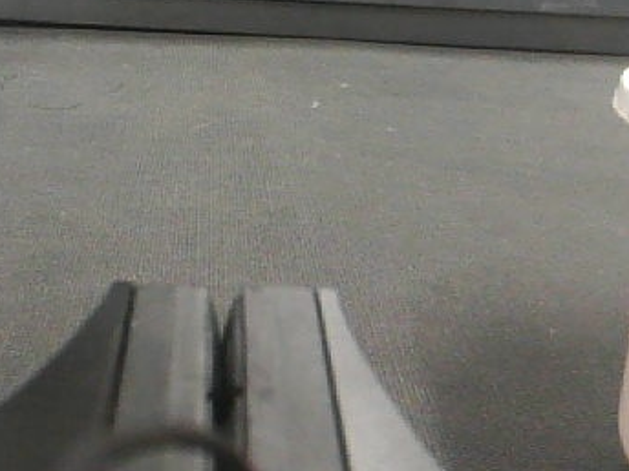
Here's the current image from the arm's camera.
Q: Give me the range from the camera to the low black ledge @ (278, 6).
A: About 98.2 centimeters.
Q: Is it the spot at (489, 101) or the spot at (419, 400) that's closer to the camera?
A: The spot at (419, 400) sits closer.
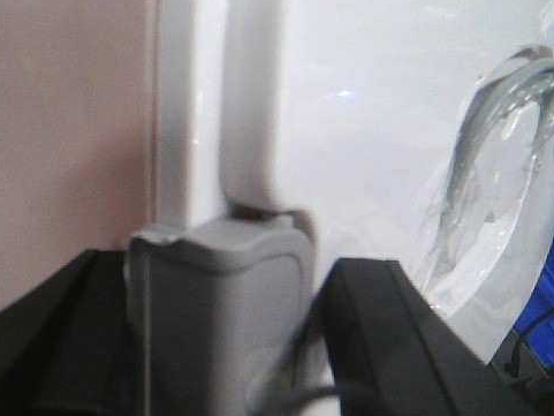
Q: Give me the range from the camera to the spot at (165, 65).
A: About 8.7 centimeters.
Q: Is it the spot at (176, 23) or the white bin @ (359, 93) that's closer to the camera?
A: The spot at (176, 23) sits closer.
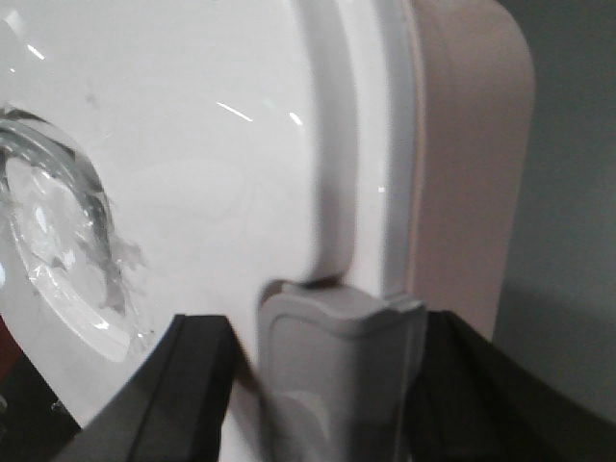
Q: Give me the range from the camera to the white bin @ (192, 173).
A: About 11.0 centimeters.
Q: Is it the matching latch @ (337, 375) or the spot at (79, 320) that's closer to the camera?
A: The matching latch @ (337, 375) sits closer.
